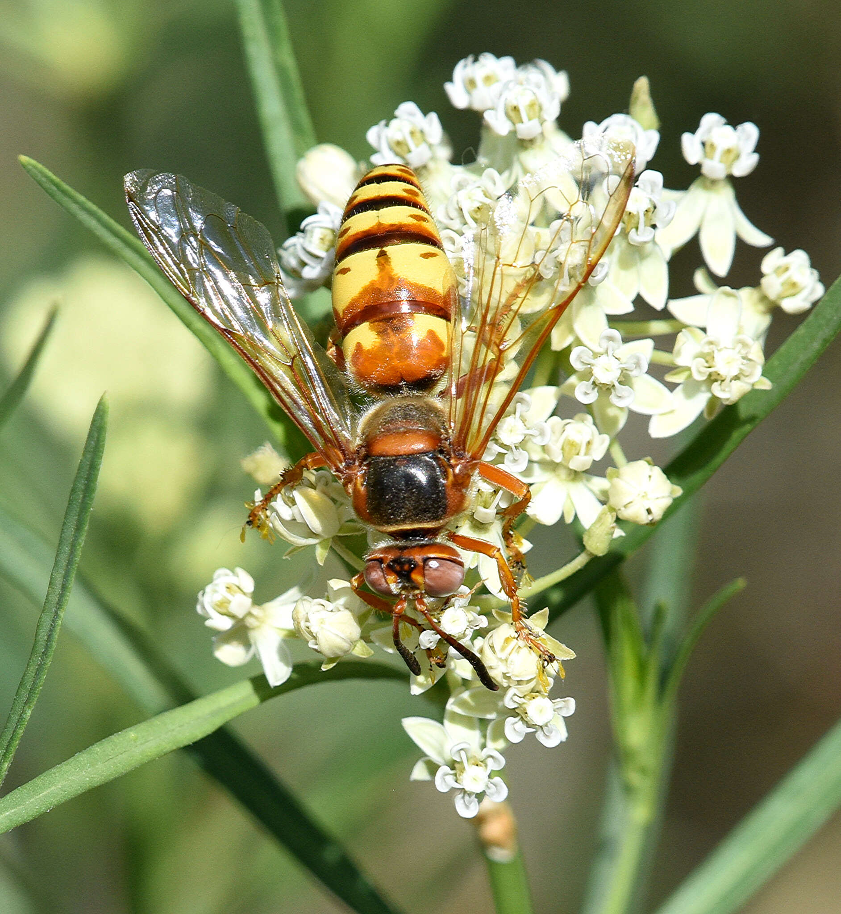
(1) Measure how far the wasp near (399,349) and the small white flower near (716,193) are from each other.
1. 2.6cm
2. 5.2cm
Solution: 1
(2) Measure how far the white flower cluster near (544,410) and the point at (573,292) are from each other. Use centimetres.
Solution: 0.9cm
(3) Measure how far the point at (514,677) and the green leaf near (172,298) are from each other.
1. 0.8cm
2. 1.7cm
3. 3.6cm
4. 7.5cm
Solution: 3
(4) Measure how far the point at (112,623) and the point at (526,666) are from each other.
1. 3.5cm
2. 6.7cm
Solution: 1
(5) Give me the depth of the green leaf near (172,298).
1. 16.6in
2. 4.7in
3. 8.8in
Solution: 2
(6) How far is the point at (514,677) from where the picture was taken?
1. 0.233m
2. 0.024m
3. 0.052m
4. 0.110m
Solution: 4
